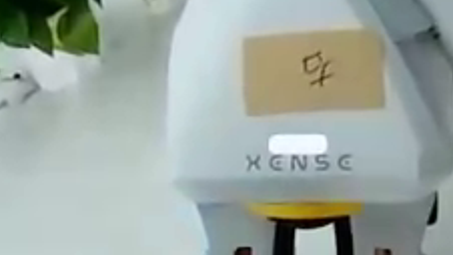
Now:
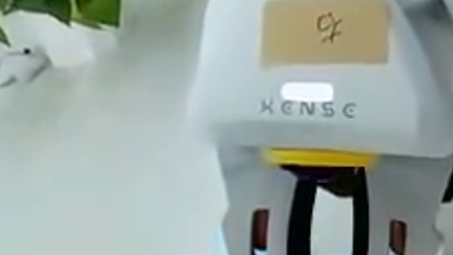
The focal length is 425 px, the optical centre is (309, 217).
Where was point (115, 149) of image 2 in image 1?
[96, 172]
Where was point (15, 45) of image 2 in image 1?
[4, 72]
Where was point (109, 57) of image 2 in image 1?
[92, 79]
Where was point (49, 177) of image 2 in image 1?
[38, 198]
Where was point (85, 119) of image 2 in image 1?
[70, 142]
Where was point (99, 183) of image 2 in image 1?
[82, 204]
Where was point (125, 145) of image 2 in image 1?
[105, 168]
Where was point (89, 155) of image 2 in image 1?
[74, 178]
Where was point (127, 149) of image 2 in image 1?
[107, 172]
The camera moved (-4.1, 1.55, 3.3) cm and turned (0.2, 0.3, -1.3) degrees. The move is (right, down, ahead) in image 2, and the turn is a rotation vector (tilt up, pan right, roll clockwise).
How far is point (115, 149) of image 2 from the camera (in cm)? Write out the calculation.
Match in image 1: (96, 172)
Lens distortion: too large to triangulate
Depth ≈ 40.1 cm
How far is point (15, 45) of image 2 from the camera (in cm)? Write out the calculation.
Match in image 1: (4, 72)
Lens distortion: too large to triangulate
Depth ≈ 49.1 cm
